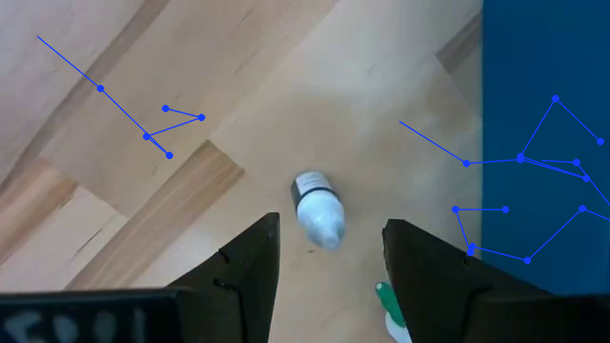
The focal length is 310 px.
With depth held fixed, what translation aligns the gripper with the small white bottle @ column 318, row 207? left 0.6cm, up 0.0cm
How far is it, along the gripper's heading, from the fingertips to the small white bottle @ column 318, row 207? 1.6cm
